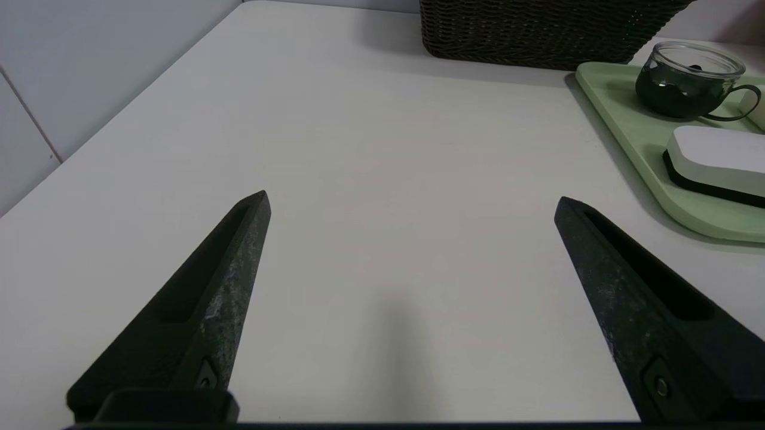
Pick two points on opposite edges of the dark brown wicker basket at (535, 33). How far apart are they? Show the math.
Physical span ≈ 24.0 cm
Edges: (422, 34), (654, 34)
Span in the image = 654 - 422 = 232 px
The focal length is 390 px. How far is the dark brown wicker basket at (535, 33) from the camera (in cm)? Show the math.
Distance from the camera = focal length × physical span / span in the image = 390 × 24.0 / 232 = 40.3 cm
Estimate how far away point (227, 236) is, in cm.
9.6
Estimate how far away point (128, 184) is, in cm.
26.0
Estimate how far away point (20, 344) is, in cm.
17.7
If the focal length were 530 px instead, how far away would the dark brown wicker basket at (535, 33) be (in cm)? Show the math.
Distance from the camera = focal length × physical span / span in the image = 530 × 24.0 / 232 = 54.8 cm
